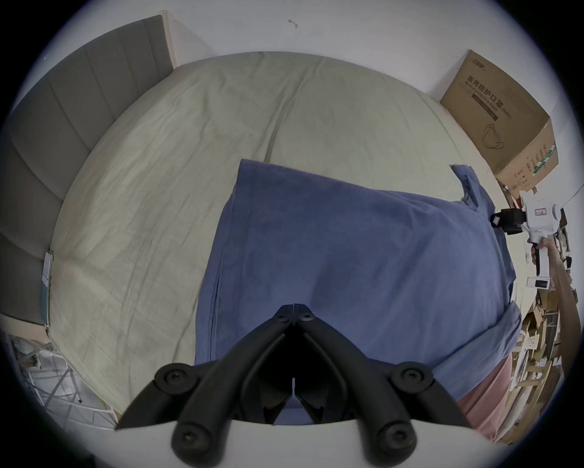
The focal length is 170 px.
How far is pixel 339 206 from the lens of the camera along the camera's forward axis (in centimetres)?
17.6

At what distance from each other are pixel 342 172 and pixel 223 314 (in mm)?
209

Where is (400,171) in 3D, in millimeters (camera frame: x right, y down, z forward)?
(171, -100, 227)

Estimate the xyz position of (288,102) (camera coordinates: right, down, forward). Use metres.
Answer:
(-0.007, -0.249, 0.266)

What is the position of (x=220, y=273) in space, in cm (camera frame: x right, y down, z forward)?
(-6.6, 3.5, 14.8)

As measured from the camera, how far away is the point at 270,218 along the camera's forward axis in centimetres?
16.9

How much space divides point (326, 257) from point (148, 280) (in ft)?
0.611

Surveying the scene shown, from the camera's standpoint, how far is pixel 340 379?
0.047 meters

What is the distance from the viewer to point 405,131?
0.931 ft

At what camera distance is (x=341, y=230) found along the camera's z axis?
0.169 metres

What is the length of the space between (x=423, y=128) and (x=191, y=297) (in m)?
0.582

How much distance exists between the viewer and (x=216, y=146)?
208 mm

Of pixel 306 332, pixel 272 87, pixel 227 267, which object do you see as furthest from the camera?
pixel 272 87

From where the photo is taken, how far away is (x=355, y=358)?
54 mm

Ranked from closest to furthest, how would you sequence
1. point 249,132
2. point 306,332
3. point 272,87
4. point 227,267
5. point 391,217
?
point 306,332, point 227,267, point 391,217, point 249,132, point 272,87

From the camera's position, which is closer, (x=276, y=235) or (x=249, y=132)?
(x=276, y=235)

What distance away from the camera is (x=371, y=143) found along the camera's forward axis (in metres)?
0.243

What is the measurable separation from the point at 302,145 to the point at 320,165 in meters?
0.044

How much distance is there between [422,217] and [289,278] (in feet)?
0.581

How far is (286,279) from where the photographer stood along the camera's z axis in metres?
0.150

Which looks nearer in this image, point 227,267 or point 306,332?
point 306,332

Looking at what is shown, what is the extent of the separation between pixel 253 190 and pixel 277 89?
0.290 meters
